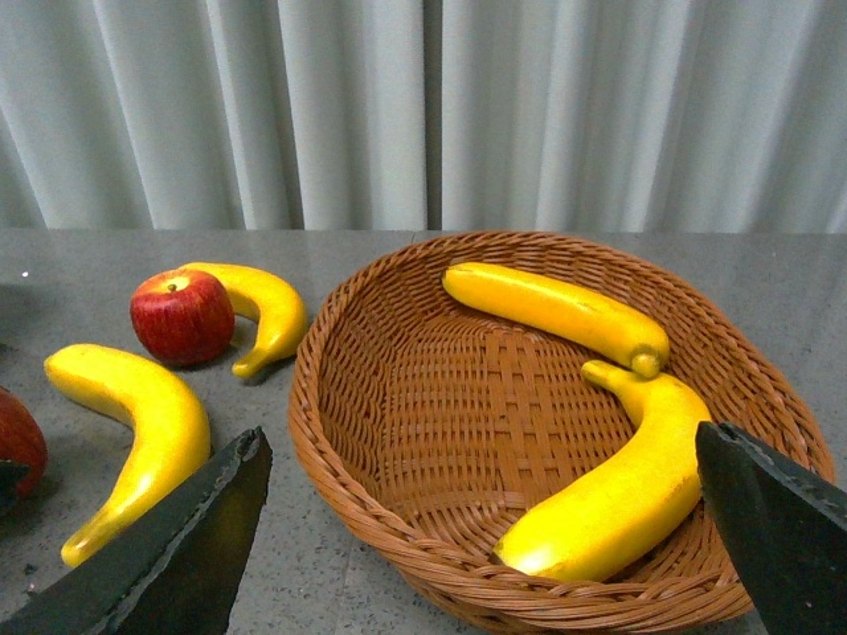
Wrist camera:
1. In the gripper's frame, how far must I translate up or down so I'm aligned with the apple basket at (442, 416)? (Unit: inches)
Move 6 in down.
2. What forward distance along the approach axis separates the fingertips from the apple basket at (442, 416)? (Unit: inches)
7 in along the approach axis.
